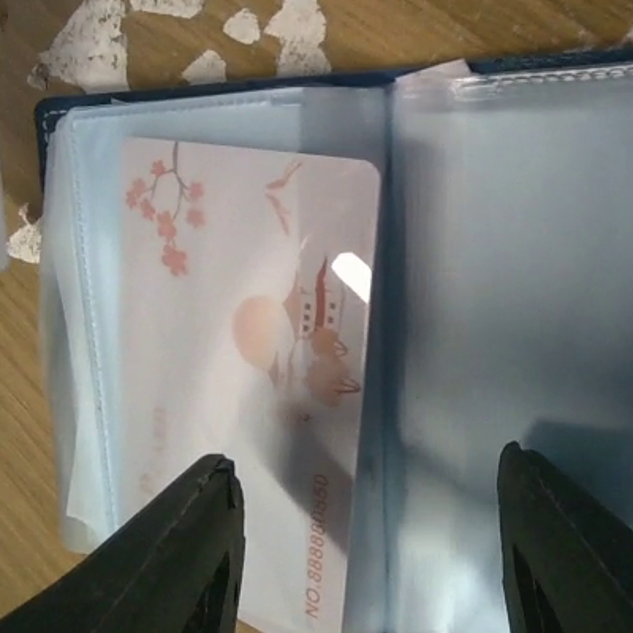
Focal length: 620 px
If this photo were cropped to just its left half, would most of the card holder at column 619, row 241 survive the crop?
no
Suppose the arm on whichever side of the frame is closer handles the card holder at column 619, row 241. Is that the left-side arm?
no
